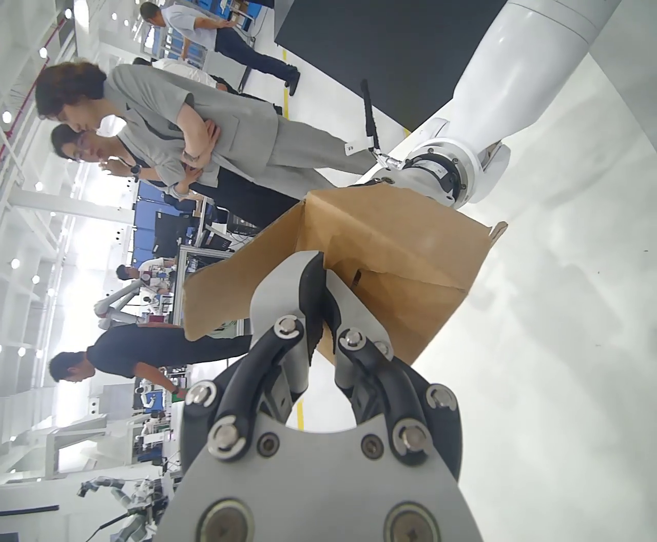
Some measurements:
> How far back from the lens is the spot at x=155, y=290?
About 334.3 centimetres.
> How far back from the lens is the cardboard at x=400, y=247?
About 12.4 centimetres.
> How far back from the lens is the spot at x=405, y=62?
About 89.3 centimetres.
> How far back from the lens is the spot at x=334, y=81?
About 211.5 centimetres.
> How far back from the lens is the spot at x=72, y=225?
About 533.6 centimetres.
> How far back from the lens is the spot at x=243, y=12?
About 500.3 centimetres.
